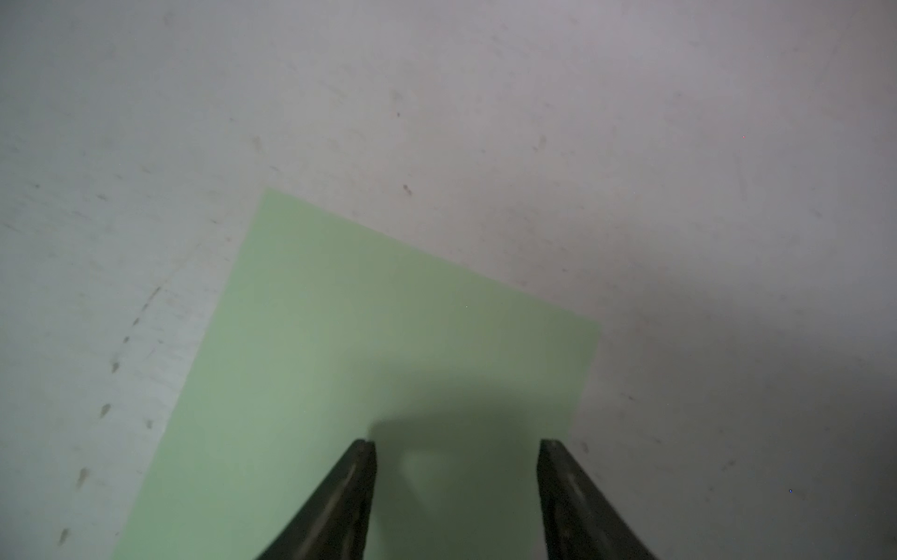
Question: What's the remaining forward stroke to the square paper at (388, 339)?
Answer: Estimated 0.8 in.

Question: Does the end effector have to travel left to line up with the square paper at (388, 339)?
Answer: Yes.

